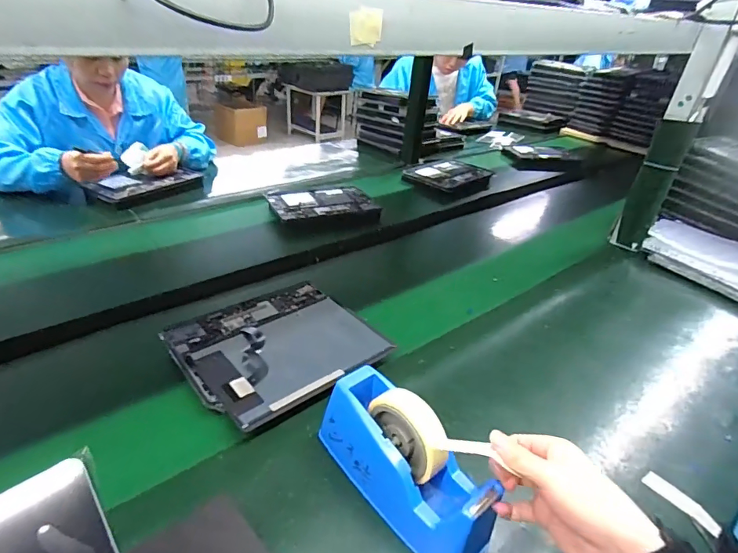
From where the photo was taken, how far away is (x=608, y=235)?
3.451 ft

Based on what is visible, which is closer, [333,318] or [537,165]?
[333,318]

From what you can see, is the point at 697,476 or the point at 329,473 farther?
the point at 697,476

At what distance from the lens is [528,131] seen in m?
2.03

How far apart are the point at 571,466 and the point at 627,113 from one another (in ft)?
6.53

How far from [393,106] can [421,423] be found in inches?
48.43

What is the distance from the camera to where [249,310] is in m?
0.68

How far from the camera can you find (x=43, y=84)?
101.2 centimetres

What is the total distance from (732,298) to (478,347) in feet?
1.90

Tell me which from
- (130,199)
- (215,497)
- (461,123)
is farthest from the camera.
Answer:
(461,123)

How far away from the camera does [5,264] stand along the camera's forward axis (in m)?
0.84

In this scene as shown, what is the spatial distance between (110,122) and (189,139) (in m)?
0.20

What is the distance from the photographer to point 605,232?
3.449 feet

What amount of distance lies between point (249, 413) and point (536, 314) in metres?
0.53

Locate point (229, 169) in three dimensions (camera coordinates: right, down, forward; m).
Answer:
(-0.492, -0.375, 1.532)

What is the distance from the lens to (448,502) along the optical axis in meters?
0.45

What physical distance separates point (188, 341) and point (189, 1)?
451mm

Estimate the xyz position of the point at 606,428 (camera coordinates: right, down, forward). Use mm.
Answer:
(329, 212, 636)

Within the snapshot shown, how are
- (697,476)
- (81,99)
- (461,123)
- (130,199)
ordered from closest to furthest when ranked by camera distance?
(697,476)
(130,199)
(81,99)
(461,123)

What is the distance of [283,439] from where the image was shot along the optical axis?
516mm

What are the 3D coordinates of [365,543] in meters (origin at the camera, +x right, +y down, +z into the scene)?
(-0.005, 0.271, 0.449)

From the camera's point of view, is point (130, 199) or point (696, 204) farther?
point (696, 204)

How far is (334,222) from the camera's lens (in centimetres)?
102.3
